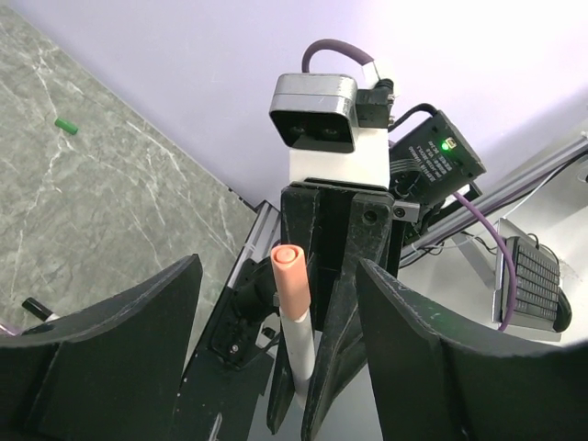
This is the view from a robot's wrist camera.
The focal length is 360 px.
Which is farther from the spot the photo was taken from, the spot at 218,231 or the spot at 378,168?

spot at 218,231

What distance separates the spot at 128,133 from the spot at 163,376? [millimetres] Leave out the unit.

640

How much is the distance from the spot at 556,326 to the spot at 533,129? [millimetres] Leave out the unit.

444

What's the depth of the spot at 556,326 in this frame? [millimetres] Leave out the unit.

787

the camera and the spot at 128,133 less than 820 mm apart?

Yep

Can you see whether the spot at 533,129 or the spot at 163,376 is farther from the camera?

spot at 533,129

What is the distance between the spot at 218,231 and the spot at 378,168, measured point to point? [millimetres] Leave out the unit.

509

What's the z-distance of the spot at 534,62 from the camera? [millimetres] Leave out the unit.

603

